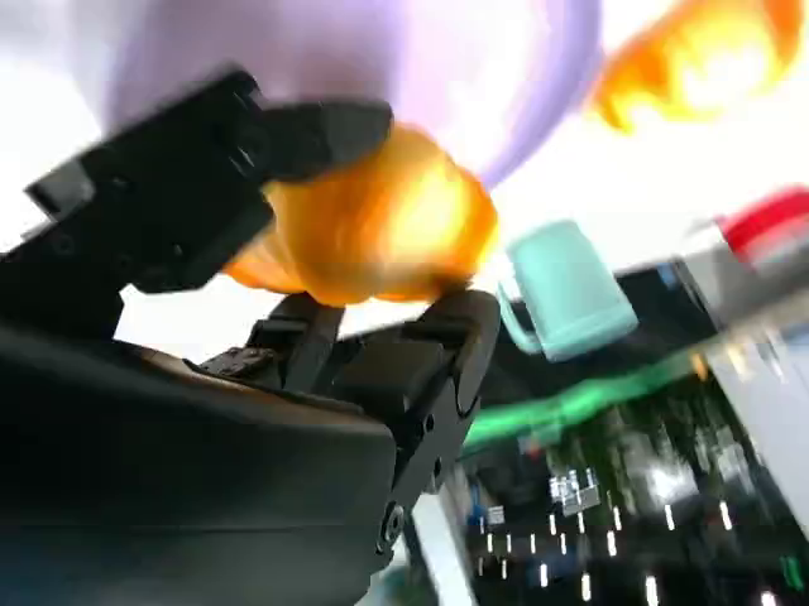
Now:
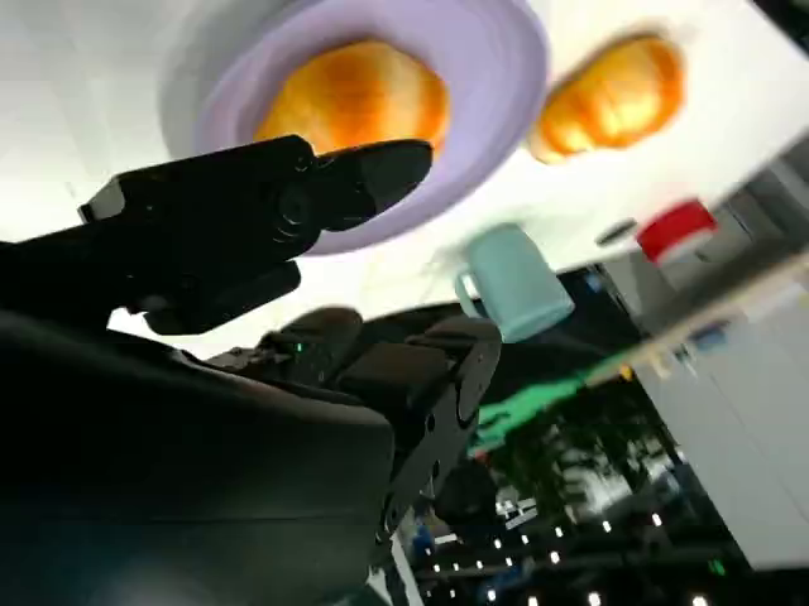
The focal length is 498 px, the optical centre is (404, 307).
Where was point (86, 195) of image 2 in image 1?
[18, 196]
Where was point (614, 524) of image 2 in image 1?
[679, 523]
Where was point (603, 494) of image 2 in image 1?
[668, 490]
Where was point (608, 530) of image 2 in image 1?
[672, 528]
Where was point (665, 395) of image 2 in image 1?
[744, 394]
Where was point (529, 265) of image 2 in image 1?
[581, 266]
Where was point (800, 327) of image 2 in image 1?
out of view
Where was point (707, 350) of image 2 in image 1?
[798, 348]
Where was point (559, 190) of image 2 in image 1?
[624, 177]
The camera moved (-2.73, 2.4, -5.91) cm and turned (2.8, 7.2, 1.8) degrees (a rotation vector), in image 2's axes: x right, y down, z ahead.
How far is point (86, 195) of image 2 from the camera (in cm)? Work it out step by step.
Match in image 1: (18, 196)
Lens distortion: small
Corrected for the turn = (18, 196) rotated by (-2.8, -7.2, -1.8) degrees = (-92, 224)
Disparity in x = -92 − 86 = -178 px
Pixels from centre = -92 − 404 = -496 px
Depth = (focal length × move right − pixels from centre × move ahead) / disparity = (498 × (-2.73) − (-496) × (-5.91)) / (-178) = (-1359.54 − 2931.36) / (-178) = -4290.9 / (-178) = 24.1 cm
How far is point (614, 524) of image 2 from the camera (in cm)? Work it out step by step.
Match in image 1: (679, 523)
Lens distortion: small
Corrected for the turn = (679, 523) rotated by (-2.8, -7.2, -1.8) degrees = (614, 531)
Disparity in y = 531 − 524 = 7 px, too small to triangulate
Depth ≈ 417.2 cm
